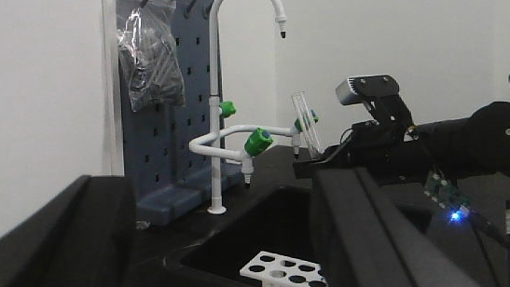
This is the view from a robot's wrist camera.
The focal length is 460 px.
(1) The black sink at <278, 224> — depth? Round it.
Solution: 127 cm
